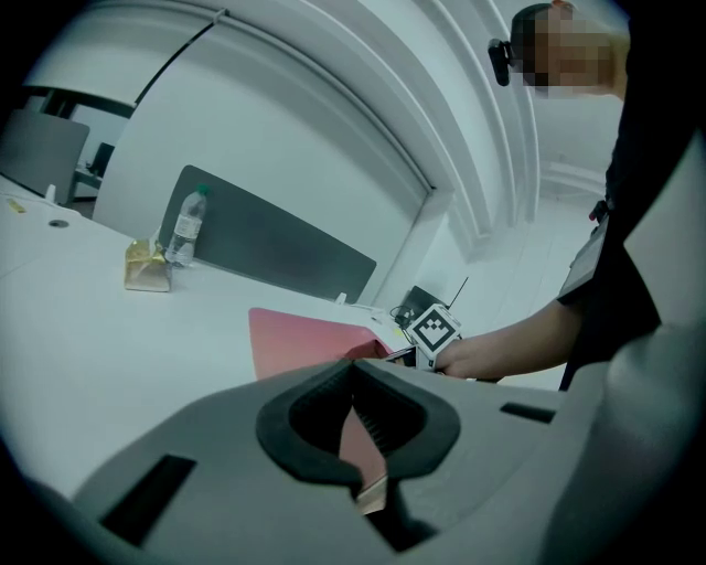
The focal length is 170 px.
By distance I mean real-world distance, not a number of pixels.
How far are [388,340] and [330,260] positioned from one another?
39.0cm

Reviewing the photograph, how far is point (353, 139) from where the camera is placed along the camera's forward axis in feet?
2.452

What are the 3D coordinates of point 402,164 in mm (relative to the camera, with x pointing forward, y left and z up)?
(991, -332, 805)

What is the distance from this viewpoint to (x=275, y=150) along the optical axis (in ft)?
1.908

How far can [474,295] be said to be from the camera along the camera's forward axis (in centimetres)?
169.3

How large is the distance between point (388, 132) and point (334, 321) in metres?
1.116

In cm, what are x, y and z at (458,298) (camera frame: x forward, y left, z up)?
(181.7, -126.3, -21.4)

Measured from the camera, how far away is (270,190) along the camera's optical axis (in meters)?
0.645

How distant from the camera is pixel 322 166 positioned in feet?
2.383

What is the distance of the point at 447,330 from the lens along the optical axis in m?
0.239

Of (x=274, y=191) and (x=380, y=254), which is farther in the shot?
(x=380, y=254)

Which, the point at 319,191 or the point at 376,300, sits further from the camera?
the point at 376,300

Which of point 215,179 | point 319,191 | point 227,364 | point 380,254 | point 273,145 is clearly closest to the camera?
point 227,364

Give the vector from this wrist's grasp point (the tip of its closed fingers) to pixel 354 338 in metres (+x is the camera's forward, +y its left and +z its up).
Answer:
(0.395, 0.006, -0.127)

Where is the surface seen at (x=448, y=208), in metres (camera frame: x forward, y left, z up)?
(1.104, -0.715, 0.555)

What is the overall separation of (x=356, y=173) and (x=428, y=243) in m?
0.691

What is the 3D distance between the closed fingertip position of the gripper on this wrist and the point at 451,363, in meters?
0.204

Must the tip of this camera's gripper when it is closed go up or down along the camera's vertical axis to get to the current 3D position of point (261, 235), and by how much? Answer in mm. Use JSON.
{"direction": "up", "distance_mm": 194}

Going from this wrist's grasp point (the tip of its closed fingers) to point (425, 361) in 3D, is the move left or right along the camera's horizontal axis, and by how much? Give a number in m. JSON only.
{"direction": "right", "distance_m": 0.105}

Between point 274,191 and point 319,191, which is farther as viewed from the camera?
point 319,191

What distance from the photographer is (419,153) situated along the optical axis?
36.55 inches

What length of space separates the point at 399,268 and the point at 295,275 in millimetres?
867

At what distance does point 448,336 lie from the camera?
23.4cm

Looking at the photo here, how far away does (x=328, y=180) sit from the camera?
772 mm

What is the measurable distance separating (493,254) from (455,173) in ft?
3.957

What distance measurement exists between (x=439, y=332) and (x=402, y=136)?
3.892 feet

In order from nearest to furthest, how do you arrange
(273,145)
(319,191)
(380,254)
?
1. (273,145)
2. (319,191)
3. (380,254)
